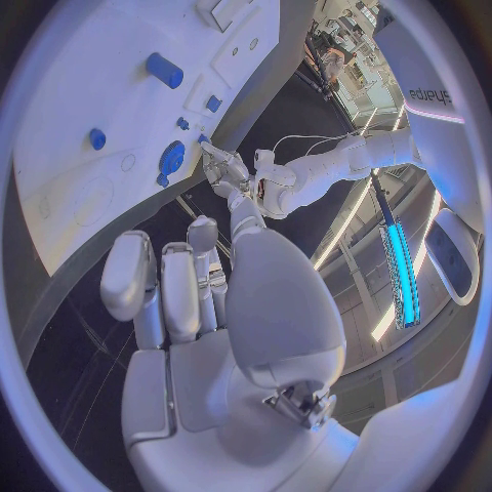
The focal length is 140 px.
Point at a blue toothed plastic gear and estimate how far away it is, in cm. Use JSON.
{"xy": [171, 159], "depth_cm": 21.4}
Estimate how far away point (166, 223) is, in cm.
76.1
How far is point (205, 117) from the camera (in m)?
0.237
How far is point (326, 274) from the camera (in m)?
2.967
